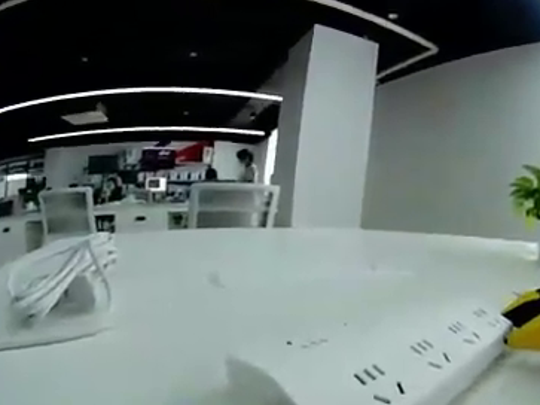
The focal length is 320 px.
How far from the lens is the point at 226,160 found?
5329 millimetres

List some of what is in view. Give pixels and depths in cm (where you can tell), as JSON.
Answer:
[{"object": "coiled white charger cable", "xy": [63, 274]}, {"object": "white power strip", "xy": [375, 374], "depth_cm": 11.6}]

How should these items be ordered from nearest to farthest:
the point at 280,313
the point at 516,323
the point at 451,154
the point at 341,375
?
the point at 341,375 → the point at 516,323 → the point at 280,313 → the point at 451,154

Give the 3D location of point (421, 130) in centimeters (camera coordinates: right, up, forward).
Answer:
(148.0, 80.4, 291.2)

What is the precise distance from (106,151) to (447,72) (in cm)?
514.7

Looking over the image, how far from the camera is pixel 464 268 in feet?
1.577

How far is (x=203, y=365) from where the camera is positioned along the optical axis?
0.589 feet

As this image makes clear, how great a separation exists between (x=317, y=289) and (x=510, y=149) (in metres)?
2.437

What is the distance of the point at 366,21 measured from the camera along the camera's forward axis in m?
2.598

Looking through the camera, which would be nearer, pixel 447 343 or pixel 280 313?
pixel 447 343

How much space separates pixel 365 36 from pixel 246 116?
288.4 cm

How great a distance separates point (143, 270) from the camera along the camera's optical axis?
416 millimetres

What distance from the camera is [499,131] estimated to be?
6.681 feet

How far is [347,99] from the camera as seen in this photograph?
2787mm

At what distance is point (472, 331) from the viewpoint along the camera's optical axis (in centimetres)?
16.0

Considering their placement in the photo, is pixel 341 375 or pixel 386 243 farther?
pixel 386 243

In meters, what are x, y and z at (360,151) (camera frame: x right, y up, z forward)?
(0.820, 0.499, 2.852)

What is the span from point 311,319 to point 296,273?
0.159 metres
